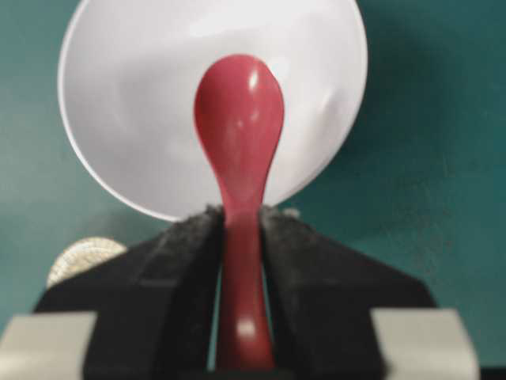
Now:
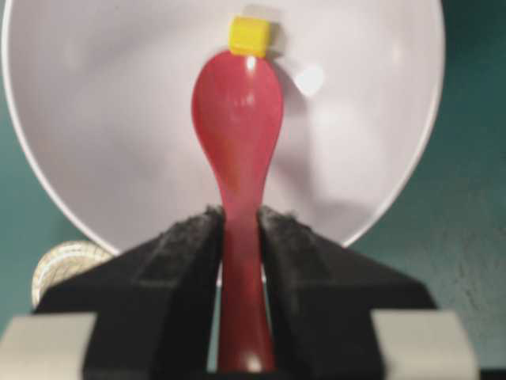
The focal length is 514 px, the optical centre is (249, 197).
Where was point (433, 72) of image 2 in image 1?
[363, 57]
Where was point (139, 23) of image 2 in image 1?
[158, 78]
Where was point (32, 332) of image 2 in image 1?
on the gripper
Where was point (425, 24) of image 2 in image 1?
[355, 36]
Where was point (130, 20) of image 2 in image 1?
[151, 75]
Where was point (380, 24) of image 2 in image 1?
[328, 55]
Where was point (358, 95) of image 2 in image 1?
[318, 105]
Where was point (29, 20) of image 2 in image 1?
[84, 60]
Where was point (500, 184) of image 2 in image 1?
[438, 183]
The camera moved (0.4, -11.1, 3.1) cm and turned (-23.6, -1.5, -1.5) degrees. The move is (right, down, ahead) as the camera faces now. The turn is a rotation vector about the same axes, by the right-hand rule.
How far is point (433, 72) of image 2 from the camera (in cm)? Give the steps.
In image 1: (363, 57)
Lens distortion: small
With the camera's turn undone = (363, 57) rotated by (23.6, 1.5, 1.5) degrees = (414, -215)
Parallax in y = -215 - 72 = -287 px
Pixels from centre = -215 - 197 = -412 px
Depth = (focal length × move down - pixels from centre × move ahead) / parallax = (514 × (-11.1) - (-412) × 3.1) / (-287) = (-5705.4 - (-1277.2)) / (-287) = -4428.2 / (-287) = 15.4 cm
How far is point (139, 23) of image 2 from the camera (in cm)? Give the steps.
In image 1: (158, 78)
Lens distortion: small
With the camera's turn undone = (158, 78) rotated by (23.6, 1.5, 1.5) degrees = (161, -187)
Parallax in y = -187 - 23 = -210 px
Pixels from centre = -187 - 197 = -384 px
Depth = (focal length × move down - pixels from centre × move ahead) / parallax = (514 × (-11.1) - (-384) × 3.1) / (-210) = (-5705.4 - (-1190.4)) / (-210) = -4515 / (-210) = 21.5 cm
